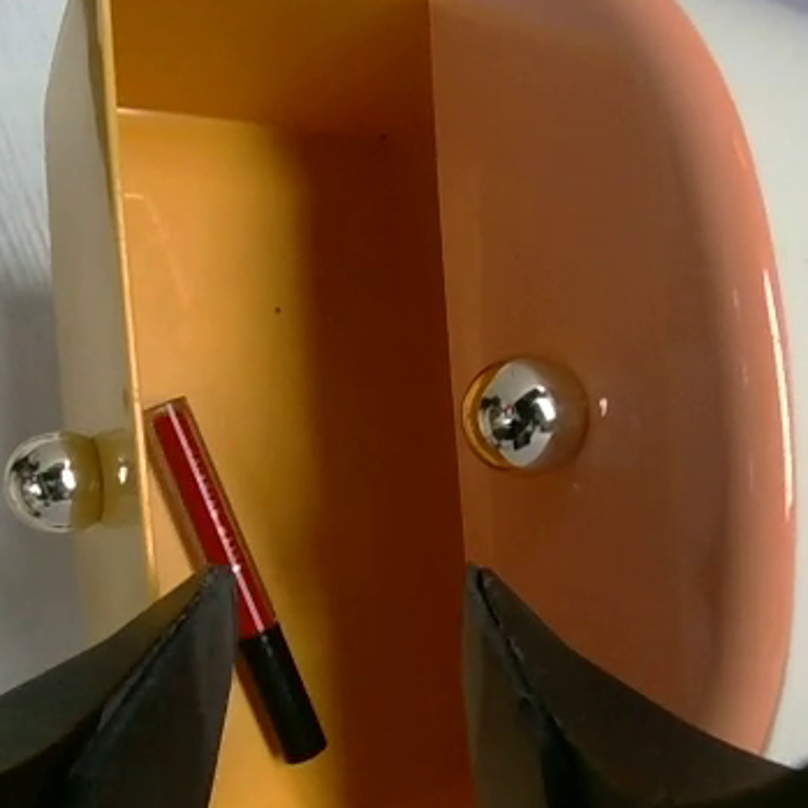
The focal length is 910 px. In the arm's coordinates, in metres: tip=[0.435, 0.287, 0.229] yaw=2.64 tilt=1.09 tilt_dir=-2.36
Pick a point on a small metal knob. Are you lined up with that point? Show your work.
Small metal knob: pixel (526, 404)
Spot straight below the gripper: (98, 592)
Gap right in the image: about 0.031 m
Gap up in the image: about 0.033 m
Image right, in the arm's axes = (cos(yaw), sin(yaw)) = (cos(2.64), sin(2.64)) = (-0.877, 0.481)
Image up, in the arm's axes = (-sin(yaw), cos(yaw)) = (-0.481, -0.877)
Move = gap right * image right + gap up * image up = 0.031 * (-0.877, 0.481) + 0.033 * (-0.481, -0.877) = (-0.043, -0.014) m
Goal = tip + move = (0.435, 0.287) + (-0.043, -0.014) = (0.392, 0.273) m
Distance to move = sqrt((-0.043)^2 + (-0.014)^2) = 0.045 m
Lined up (within 0.02 m)? 0.045 >= 0.02, so no
